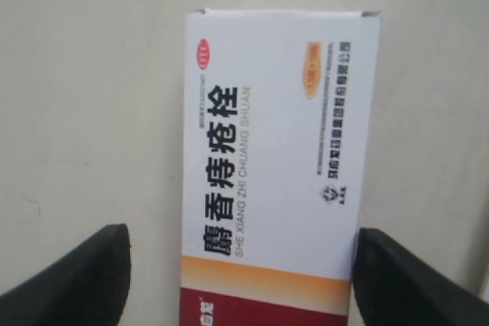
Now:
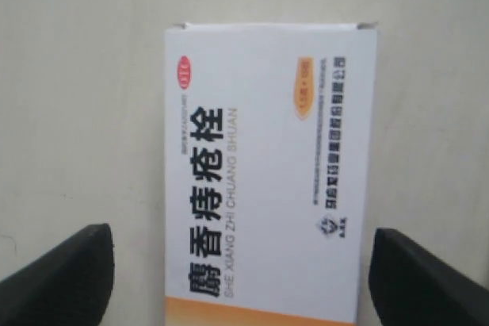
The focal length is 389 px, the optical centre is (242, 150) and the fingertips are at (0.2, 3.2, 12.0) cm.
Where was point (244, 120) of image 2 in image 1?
[257, 98]
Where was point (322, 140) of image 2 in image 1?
[326, 117]
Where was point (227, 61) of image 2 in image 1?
[242, 44]
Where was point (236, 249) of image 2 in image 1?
[246, 213]
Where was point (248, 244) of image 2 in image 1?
[257, 209]
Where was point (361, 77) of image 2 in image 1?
[364, 61]
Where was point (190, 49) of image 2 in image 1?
[209, 33]
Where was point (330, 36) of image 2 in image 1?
[337, 23]
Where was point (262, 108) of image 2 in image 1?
[273, 87]
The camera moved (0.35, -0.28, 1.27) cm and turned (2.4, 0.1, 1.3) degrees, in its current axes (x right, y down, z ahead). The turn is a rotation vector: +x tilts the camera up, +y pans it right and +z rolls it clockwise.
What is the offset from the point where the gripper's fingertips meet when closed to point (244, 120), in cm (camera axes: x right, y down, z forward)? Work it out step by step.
Same point in image 1: (257, 98)
Lens distortion: small
Without the rotation = (257, 98) rotated by (-2.4, -0.1, -1.3) degrees = (255, 114)
Disparity in x = 255 - 244 = 11 px
Pixels from centre = 255 - 242 = 13 px
Depth = (focal length * move right - pixels from centre * move ahead) / disparity = (389 * 0.35 - 13 * 1.27) / 11 = (136.15 - 16.51) / 11 = 119.64 / 11 = 10.9 cm
Right of the camera = (x - centre x) * depth / focal length = (244 - 242) * 10.9 / 389 = 0.1 cm
Down from the camera = (y - centre y) * depth / focal length = (120 - 150) * 10.9 / 389 = -0.8 cm
Offset = (right, down, depth) - fingertips = (0.1, -0.8, 10.9) - (0.2, 3.2, 12.0) = (-0.1, -4.0, -1.1) cm
Would closing now pinch that exact spot? no
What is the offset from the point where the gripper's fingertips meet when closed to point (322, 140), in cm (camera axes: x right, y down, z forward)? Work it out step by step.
Same point in image 1: (326, 117)
Lens distortion: small
Without the rotation = (326, 117) rotated by (-2.4, -0.1, -1.3) degrees = (324, 131)
Disparity in y = 131 - 140 = -9 px, too small to triangulate
Depth by eye ~ 10.6 cm
Right of the camera = (x - centre x) * depth / focal length = (322 - 242) * 10.6 / 389 = 2.2 cm
Down from the camera = (y - centre y) * depth / focal length = (140 - 150) * 10.6 / 389 = -0.3 cm
Offset = (right, down, depth) - fingertips = (2.2, -0.3, 10.6) - (0.2, 3.2, 12.0) = (2.0, -3.5, -1.4) cm
Would closing now pinch that exact spot? no
